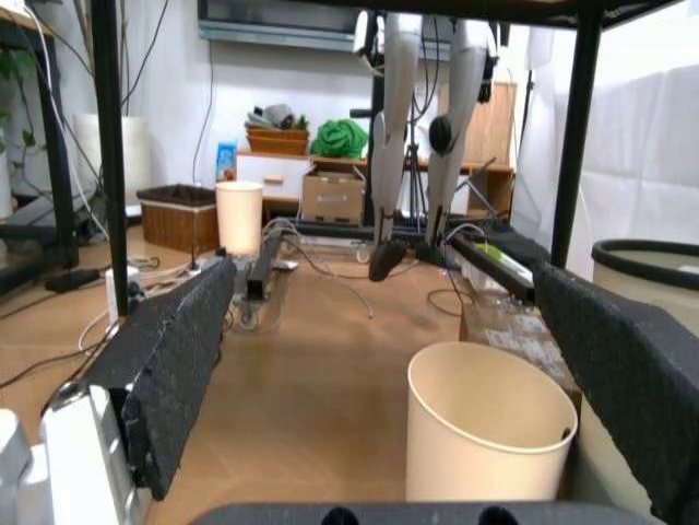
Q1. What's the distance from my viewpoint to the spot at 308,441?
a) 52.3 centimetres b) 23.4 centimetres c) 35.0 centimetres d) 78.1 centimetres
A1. d) 78.1 centimetres

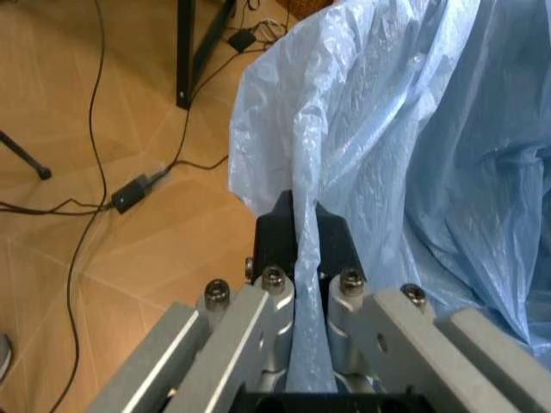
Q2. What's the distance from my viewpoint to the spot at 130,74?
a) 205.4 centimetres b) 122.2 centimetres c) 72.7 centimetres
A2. b) 122.2 centimetres

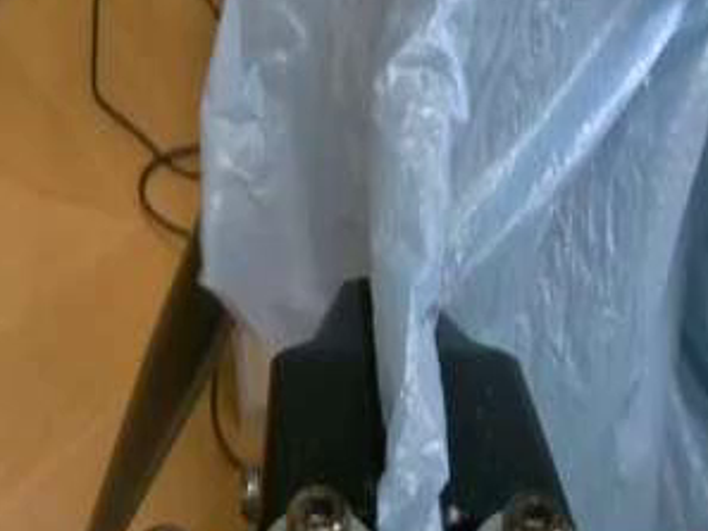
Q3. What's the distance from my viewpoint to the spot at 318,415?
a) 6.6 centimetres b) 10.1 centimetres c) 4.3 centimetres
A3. b) 10.1 centimetres

